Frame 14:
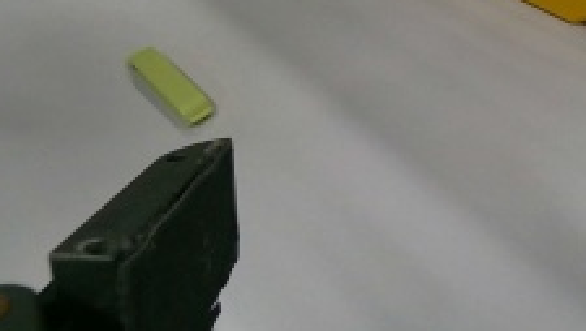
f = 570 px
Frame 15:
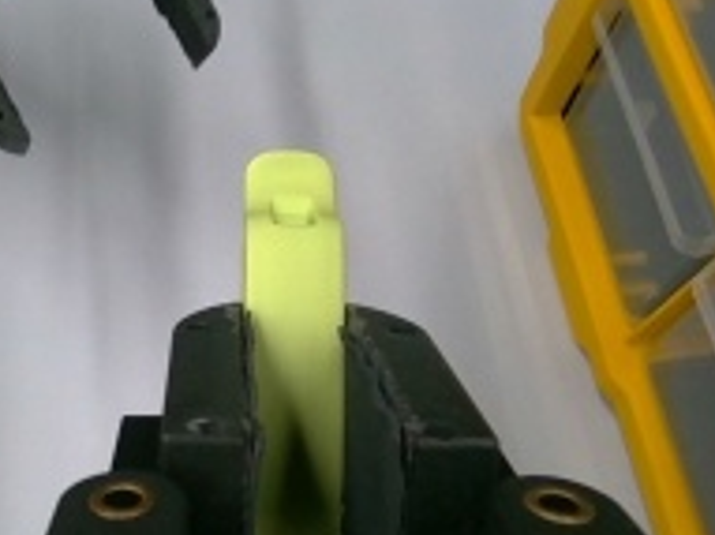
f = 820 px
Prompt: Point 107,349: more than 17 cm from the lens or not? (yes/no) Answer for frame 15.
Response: yes

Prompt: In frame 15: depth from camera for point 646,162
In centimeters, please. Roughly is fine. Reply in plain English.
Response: Looks like 33 cm.

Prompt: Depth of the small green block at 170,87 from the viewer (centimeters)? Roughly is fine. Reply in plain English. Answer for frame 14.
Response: Close to 27 cm.

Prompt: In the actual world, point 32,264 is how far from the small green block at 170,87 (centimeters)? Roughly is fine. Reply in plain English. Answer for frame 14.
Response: Around 9 cm, point to point.

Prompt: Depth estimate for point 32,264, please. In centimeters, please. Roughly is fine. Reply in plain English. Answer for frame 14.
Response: Estimated at 24 cm.

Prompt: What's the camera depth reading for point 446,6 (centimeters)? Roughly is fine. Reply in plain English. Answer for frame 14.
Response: Somewhere near 29 cm.

